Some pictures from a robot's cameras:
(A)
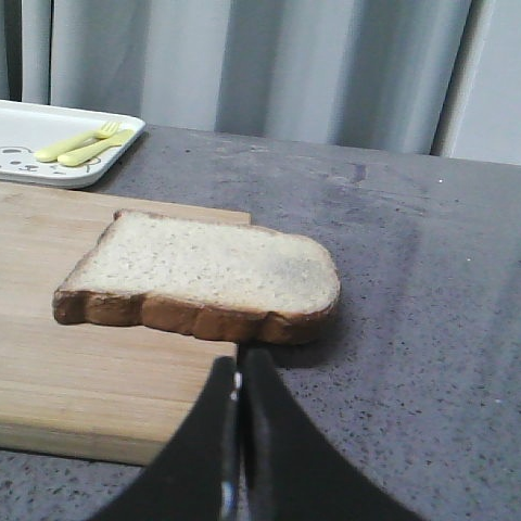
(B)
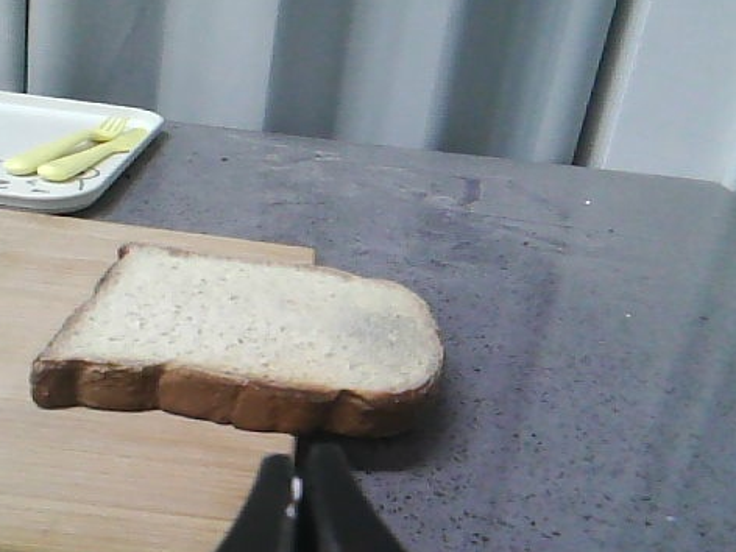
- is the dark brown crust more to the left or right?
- left
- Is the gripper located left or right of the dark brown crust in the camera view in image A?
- right
